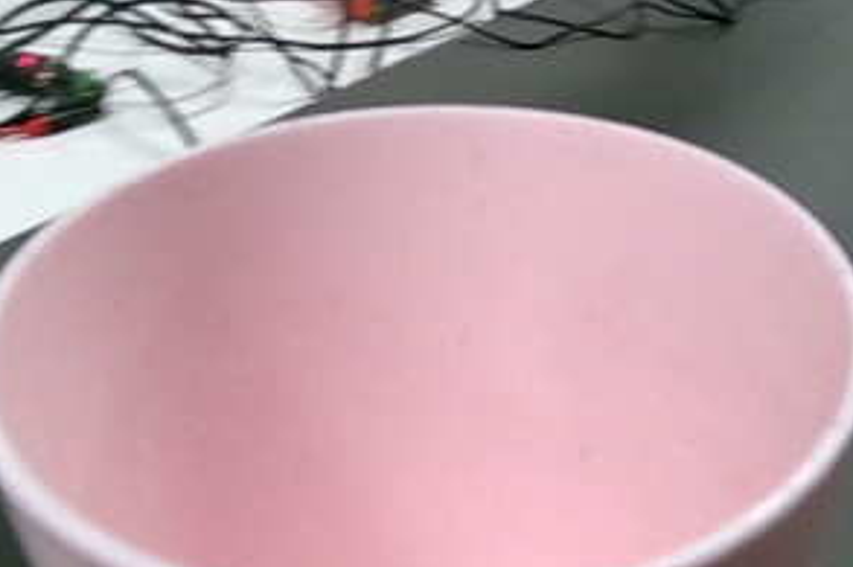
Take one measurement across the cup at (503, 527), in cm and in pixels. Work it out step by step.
Real span: about 5.9 cm
Edge pixels: (16, 527), (819, 527)
Apparent span = 819 - 16 = 803 px
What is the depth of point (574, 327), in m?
0.137
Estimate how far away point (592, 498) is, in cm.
14.7
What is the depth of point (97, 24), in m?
0.787
